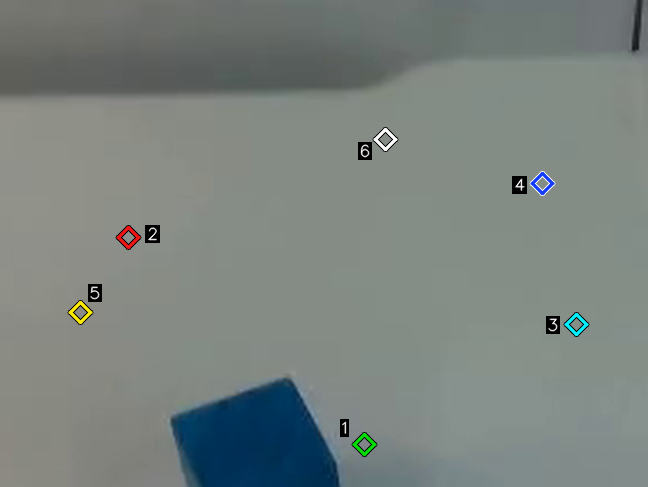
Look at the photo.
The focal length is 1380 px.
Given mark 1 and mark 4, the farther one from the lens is mark 4.
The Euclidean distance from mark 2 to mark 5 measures 2.1 inches.
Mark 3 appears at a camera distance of 24.1 inches.
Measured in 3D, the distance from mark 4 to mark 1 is 7.5 inches.
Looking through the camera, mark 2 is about 27.0 inches away.
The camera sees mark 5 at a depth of 25.5 inches.
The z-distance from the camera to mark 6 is 28.6 inches.
